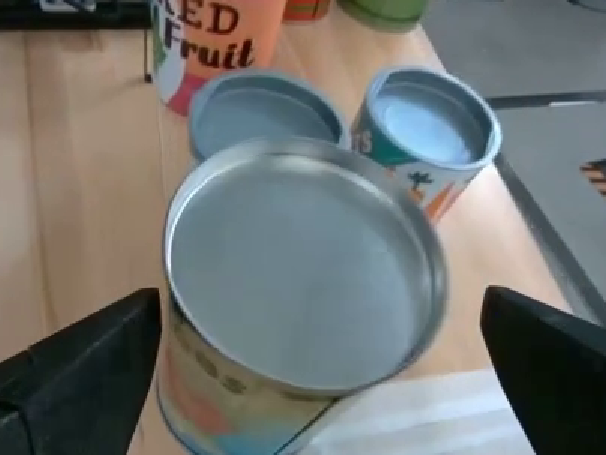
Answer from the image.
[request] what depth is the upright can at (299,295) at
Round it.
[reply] 4 inches.
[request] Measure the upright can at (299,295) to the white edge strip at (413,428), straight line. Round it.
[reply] 5 inches.
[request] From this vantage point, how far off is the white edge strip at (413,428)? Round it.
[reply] 8 inches.
